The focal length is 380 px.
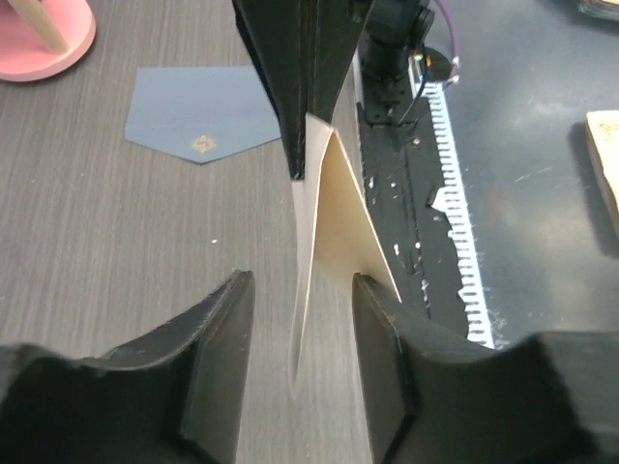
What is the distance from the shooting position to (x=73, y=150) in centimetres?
51.2

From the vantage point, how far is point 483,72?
560 millimetres

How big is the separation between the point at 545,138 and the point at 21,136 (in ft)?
2.377

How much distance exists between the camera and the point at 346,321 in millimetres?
433

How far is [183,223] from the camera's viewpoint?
47.5 cm

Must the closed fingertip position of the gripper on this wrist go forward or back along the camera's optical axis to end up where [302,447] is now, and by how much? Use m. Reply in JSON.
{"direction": "forward", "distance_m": 0.238}

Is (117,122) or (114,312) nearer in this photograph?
(114,312)

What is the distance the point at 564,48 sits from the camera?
577 mm

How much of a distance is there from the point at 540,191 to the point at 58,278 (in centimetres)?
61.0

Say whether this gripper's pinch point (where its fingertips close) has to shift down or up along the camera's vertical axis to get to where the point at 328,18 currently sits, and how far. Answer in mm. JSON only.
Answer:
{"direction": "up", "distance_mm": 85}

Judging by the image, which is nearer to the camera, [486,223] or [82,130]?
[486,223]

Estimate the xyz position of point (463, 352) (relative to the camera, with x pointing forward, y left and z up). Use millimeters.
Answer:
(71, -29, -22)

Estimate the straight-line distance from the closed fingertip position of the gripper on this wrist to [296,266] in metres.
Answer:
0.307

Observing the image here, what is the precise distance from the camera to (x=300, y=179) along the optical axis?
166 millimetres

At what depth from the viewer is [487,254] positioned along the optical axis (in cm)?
45.8

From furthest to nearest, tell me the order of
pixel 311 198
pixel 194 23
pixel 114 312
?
pixel 194 23 > pixel 114 312 > pixel 311 198

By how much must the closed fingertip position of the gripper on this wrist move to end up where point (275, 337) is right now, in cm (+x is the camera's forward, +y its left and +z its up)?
(27.7, 3.6, -9.8)

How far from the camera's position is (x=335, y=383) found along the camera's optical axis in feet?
1.343

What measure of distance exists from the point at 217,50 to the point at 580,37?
56.4 centimetres

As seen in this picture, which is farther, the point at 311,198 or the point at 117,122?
the point at 117,122

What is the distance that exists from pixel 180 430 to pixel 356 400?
37.1cm

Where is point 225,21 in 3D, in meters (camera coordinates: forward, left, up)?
(0.597, 0.134, 0.337)

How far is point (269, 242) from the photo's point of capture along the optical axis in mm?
466

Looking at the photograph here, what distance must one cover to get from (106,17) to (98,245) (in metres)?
0.389

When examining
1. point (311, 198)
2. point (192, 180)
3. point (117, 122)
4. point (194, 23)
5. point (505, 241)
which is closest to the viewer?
point (311, 198)

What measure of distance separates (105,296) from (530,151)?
57.4 centimetres

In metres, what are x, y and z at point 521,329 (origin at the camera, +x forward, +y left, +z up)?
(0.426, -0.239, -0.108)
